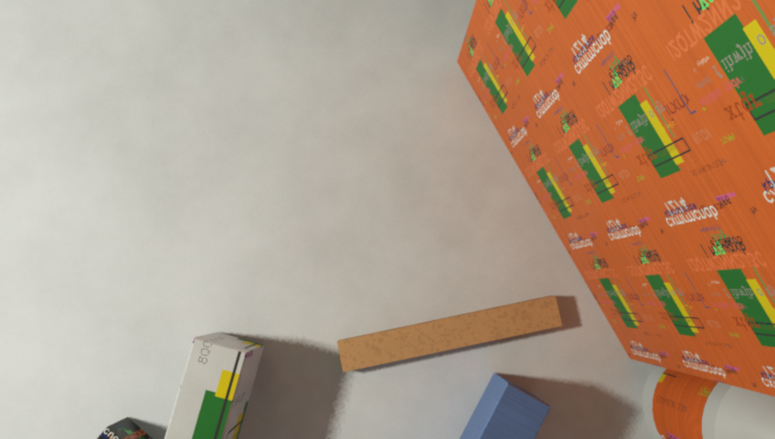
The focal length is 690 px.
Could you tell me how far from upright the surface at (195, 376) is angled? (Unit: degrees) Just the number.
90
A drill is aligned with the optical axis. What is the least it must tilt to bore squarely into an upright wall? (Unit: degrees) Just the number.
84
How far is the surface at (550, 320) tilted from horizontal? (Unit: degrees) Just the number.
0
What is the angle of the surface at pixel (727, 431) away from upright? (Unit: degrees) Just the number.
36
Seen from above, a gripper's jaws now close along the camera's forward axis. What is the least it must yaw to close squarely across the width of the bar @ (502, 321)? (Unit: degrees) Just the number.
12
